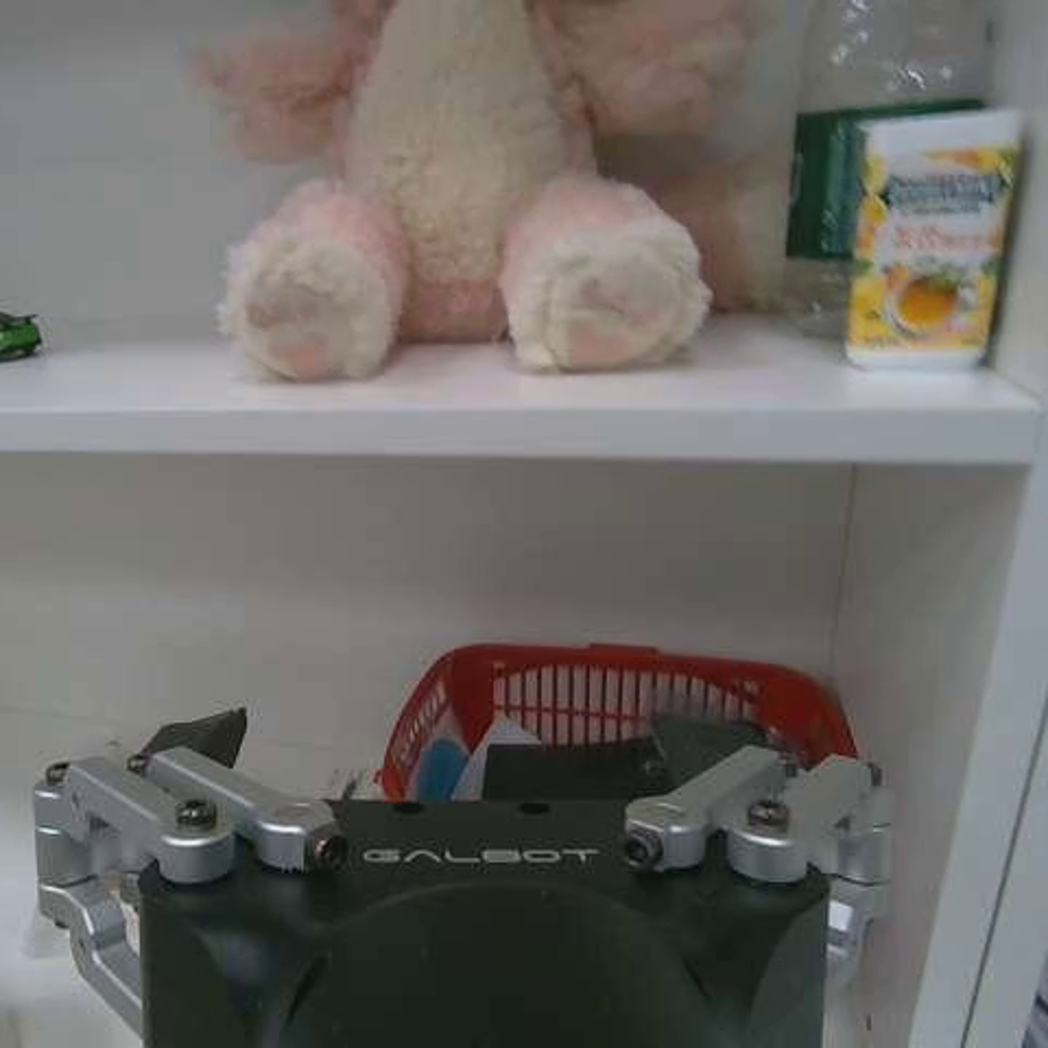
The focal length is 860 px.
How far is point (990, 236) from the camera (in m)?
0.27
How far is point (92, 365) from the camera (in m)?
0.42
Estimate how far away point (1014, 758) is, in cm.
28.8
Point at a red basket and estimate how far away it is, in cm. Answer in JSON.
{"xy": [573, 697], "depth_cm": 59.0}
